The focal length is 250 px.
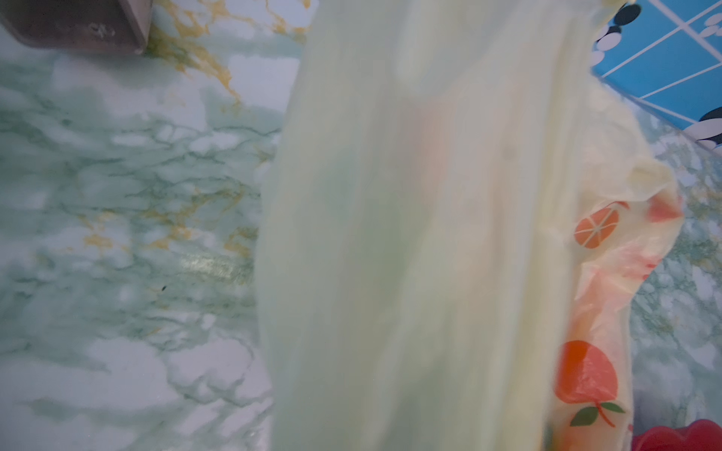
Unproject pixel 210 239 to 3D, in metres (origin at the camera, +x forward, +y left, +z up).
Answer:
(0.164, 0.107, -0.018)

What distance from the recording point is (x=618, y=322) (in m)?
0.178

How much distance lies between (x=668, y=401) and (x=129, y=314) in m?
0.517

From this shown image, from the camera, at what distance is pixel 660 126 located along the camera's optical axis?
1.312 ft

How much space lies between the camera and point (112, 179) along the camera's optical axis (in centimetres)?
15.2

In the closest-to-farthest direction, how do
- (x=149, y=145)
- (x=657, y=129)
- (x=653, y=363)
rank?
(x=149, y=145) < (x=653, y=363) < (x=657, y=129)

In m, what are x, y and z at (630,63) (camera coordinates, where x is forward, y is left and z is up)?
(0.366, -0.370, 0.198)

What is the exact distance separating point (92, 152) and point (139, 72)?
56 mm

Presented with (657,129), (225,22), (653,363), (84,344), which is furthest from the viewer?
(657,129)

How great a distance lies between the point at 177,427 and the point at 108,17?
8.38 inches

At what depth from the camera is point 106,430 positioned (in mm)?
134

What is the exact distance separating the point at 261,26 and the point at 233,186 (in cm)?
12.4

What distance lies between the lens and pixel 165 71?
172 mm

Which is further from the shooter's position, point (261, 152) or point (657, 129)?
point (657, 129)

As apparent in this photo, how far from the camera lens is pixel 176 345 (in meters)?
0.149

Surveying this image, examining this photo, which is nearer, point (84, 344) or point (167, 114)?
point (84, 344)

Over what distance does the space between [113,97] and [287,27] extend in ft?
0.422

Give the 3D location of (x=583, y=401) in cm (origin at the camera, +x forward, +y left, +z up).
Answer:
(17.2, -14.1, -12.2)

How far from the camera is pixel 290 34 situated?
208 mm

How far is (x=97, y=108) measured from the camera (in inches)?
6.13

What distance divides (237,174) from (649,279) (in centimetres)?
47.4

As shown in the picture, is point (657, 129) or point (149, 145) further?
point (657, 129)

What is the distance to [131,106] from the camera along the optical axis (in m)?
0.162
